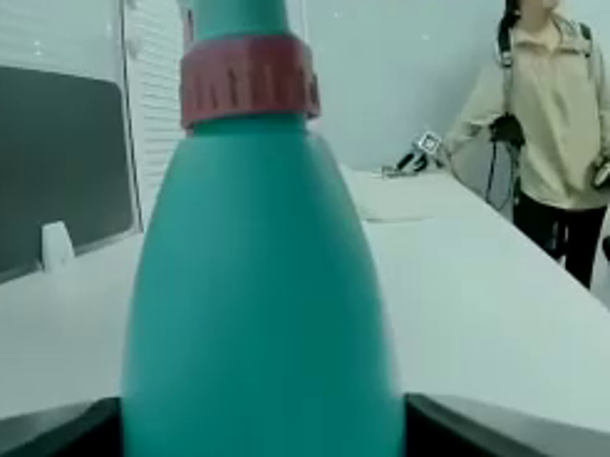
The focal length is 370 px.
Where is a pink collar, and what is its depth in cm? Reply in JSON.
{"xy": [249, 78], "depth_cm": 6.7}
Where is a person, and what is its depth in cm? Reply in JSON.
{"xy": [554, 110], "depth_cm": 106.7}
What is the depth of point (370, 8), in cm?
159.0
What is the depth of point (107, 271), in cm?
42.3
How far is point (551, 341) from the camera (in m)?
0.20
